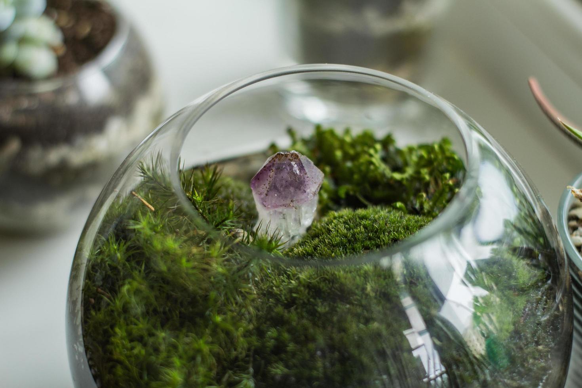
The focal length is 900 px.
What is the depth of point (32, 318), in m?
0.404
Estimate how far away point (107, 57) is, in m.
0.413
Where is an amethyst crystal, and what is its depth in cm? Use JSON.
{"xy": [287, 194], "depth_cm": 28.1}
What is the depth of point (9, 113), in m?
0.389
